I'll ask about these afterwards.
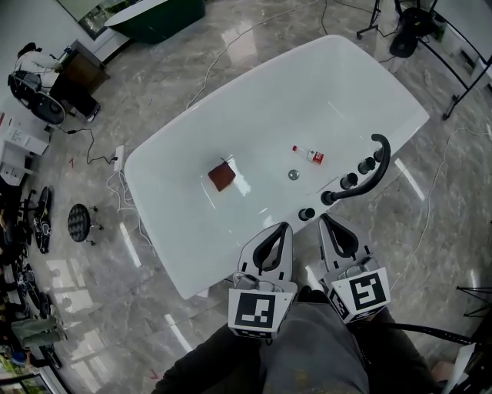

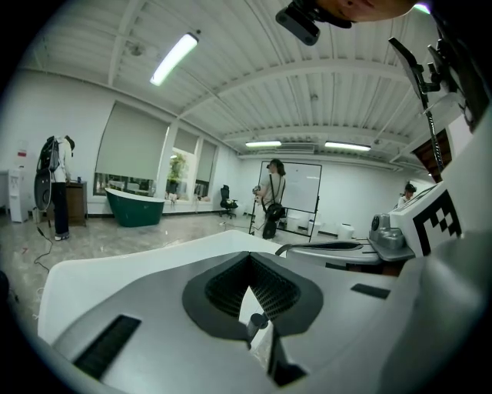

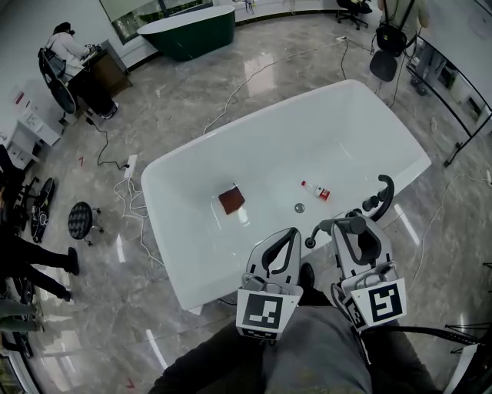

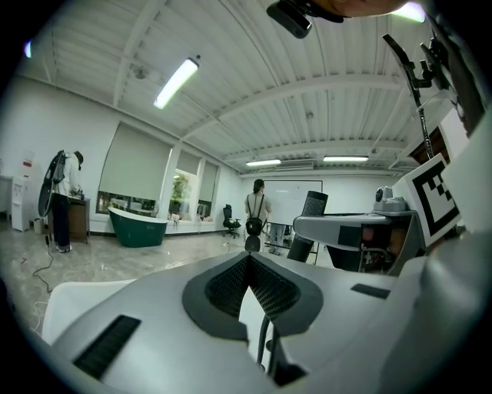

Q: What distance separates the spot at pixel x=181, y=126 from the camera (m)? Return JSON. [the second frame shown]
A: {"answer_m": 2.7}
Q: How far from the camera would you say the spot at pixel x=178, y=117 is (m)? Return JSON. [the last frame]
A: {"answer_m": 2.1}
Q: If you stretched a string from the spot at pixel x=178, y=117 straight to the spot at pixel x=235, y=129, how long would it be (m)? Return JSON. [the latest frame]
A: {"answer_m": 1.4}
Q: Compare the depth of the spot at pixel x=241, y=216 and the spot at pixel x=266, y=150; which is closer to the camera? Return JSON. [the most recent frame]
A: {"answer": "spot at pixel x=266, y=150"}
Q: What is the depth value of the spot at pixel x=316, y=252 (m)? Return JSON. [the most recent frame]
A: {"answer_m": 1.8}
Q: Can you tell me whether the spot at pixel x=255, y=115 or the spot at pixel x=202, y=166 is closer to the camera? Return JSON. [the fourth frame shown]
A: {"answer": "spot at pixel x=255, y=115"}
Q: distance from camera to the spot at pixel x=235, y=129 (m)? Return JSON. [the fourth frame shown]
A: {"answer_m": 2.6}
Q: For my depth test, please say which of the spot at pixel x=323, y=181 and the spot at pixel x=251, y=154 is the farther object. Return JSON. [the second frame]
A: {"answer": "spot at pixel x=251, y=154"}
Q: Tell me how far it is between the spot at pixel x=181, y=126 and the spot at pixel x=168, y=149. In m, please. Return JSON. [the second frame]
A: {"answer_m": 0.8}
